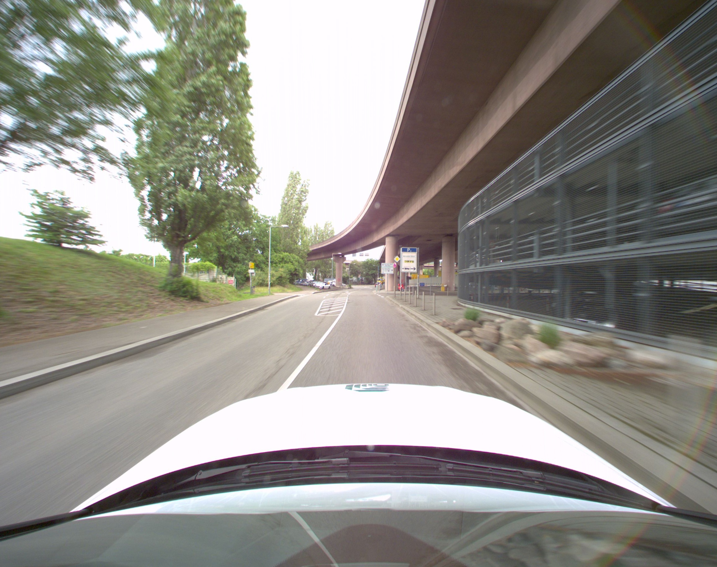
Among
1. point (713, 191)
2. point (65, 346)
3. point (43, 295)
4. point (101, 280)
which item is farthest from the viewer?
point (101, 280)

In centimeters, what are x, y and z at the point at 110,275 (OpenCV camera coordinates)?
(-1350, -33, 1431)

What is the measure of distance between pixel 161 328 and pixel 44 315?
430 centimetres

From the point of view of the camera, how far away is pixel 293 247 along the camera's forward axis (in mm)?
53332

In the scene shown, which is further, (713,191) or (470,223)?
(470,223)

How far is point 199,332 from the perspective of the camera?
8769 mm

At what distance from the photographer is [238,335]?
8.27 m

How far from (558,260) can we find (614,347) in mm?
3300

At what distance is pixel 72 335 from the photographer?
7.46 metres

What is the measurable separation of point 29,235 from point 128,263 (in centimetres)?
425

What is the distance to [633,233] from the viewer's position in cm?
585

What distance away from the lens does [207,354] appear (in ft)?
19.5

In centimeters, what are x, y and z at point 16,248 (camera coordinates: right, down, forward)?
(-1508, -142, 1166)

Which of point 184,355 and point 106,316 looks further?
point 106,316

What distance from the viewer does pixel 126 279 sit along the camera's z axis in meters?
15.1

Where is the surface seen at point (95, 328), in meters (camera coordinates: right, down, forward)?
(-8.66, 1.49, 8.65)

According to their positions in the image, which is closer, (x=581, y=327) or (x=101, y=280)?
(x=581, y=327)

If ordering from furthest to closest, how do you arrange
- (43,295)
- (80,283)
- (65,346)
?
(80,283) → (43,295) → (65,346)

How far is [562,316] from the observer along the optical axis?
790 cm

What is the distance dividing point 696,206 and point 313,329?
9.16 meters

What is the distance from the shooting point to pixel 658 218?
519cm

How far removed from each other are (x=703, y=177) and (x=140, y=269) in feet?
79.2

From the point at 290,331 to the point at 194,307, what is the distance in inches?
415
